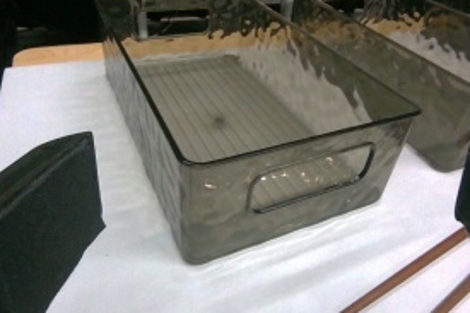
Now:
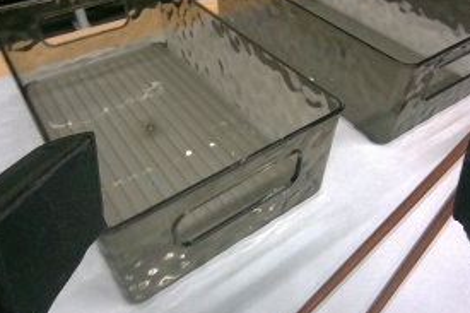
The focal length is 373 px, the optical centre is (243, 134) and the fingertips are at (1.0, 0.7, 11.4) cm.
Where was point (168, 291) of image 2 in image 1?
[225, 260]
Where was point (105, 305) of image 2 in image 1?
[163, 260]
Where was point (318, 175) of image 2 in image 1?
[380, 184]
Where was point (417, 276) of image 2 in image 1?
out of view
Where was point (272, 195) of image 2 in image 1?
[341, 186]
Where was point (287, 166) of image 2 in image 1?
[358, 160]
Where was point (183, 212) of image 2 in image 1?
[261, 173]
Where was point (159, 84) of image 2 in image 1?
[230, 88]
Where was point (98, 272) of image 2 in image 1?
[159, 231]
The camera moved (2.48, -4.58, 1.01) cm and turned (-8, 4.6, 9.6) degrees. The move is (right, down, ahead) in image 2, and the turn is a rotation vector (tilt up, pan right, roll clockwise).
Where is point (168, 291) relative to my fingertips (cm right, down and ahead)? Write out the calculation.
Match in image 1: (225, 260)
Lens distortion: small
Corrected for the turn = (225, 260) rotated by (8, -4.6, -9.6) degrees = (213, 209)
Parallax in y = 209 − 291 = -82 px
Pixels from centre = 209 − 134 = 75 px
Depth = (focal length × move down − pixels from centre × move ahead) / parallax = (373 × (-4.58) − 75 × 1.01) / (-82) = (-1708.34 − 75.75) / (-82) = -1784.09 / (-82) = 21.8 cm
Right of the camera = (x − centre x) × depth / focal length = (168 − 243) × 21.8 / 373 = -4.4 cm
Down from the camera = (y − centre y) × depth / focal length = (291 − 134) × 21.8 / 373 = 9.2 cm
Offset = (right, down, depth) − fingertips = (-4.4, 9.2, 21.8) − (1.0, 0.7, 11.4) = (-5.4, 8.5, 10.4) cm
Between the fingers? no
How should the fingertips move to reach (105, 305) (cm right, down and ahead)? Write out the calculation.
Match in image 1: (163, 260)
Lens distortion: small
Corrected for the turn = (163, 260) rotated by (8, -4.6, -9.6) degrees = (153, 220)
Parallax in y = 220 − 305 = -85 px
Pixels from centre = 220 − 134 = 86 px
Depth = (focal length × move down − pixels from centre × move ahead) / parallax = (373 × (-4.58) − 86 × 1.01) / (-85) = (-1708.34 − 86.86) / (-85) = -1795.2 / (-85) = 21.1 cm
Right of the camera = (x − centre x) × depth / focal length = (105 − 243) × 21.1 / 373 = -7.8 cm
Down from the camera = (y − centre y) × depth / focal length = (305 − 134) × 21.1 / 373 = 9.7 cm
Offset = (right, down, depth) − fingertips = (-7.8, 9.7, 21.1) − (1.0, 0.7, 11.4) = (-8.8, 9.0, 9.7) cm
Between the fingers? no
